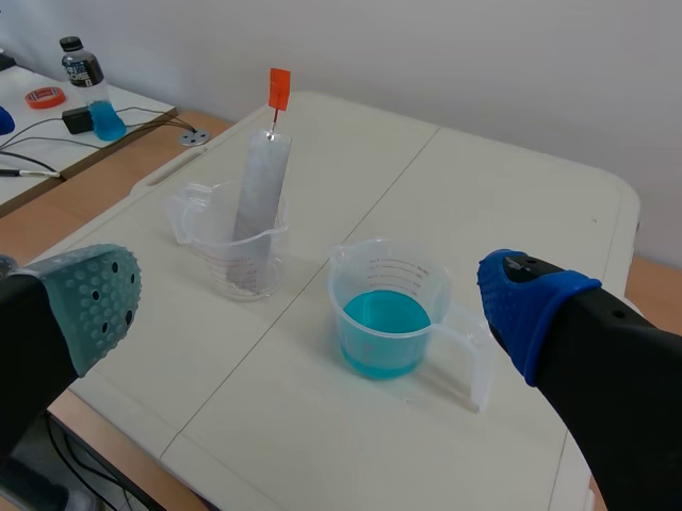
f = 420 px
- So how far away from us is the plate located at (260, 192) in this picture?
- The depth is 39.0 cm.
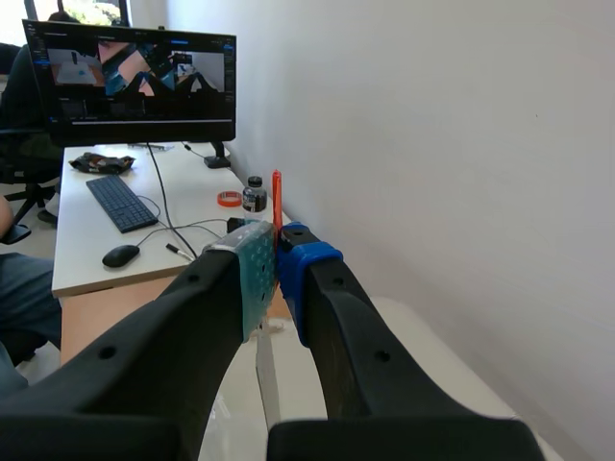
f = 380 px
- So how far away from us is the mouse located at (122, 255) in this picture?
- The depth is 100.7 cm.
